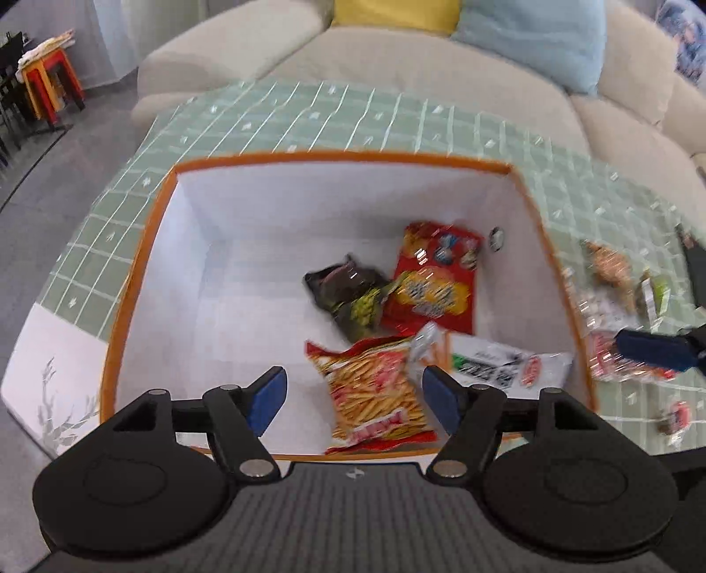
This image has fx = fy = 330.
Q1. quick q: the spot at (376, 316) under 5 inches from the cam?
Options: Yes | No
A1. No

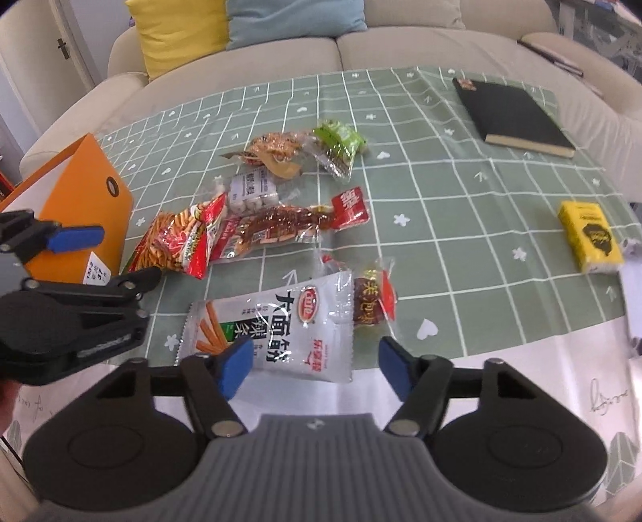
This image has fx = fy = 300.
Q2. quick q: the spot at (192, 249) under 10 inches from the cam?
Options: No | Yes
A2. Yes

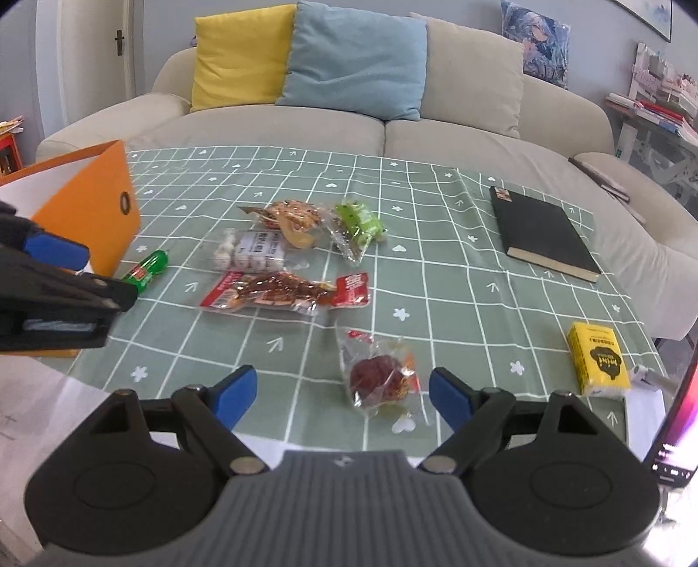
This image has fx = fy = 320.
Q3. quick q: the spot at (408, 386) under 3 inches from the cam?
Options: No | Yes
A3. No

